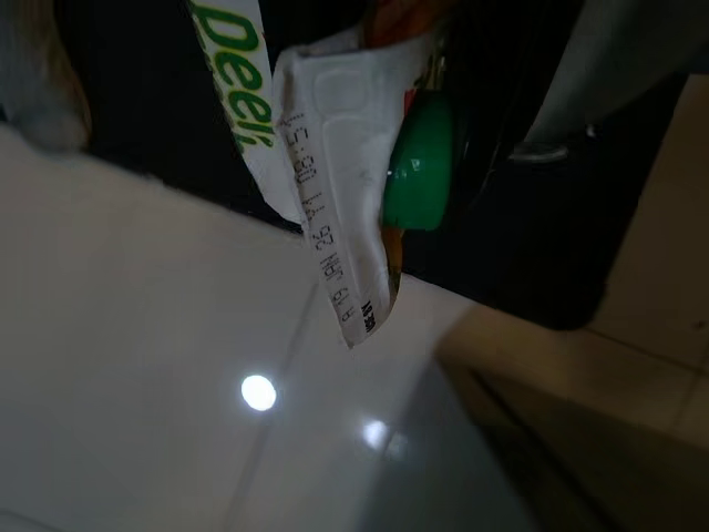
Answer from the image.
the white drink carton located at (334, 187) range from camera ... 6.4 centimetres.
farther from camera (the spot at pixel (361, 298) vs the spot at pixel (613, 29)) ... The spot at pixel (613, 29).
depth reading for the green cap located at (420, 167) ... 6.9 centimetres.
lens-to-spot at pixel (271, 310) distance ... 69.0 centimetres.
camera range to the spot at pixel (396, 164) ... 7.0 centimetres.
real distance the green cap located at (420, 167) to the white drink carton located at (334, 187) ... 1.5 centimetres.
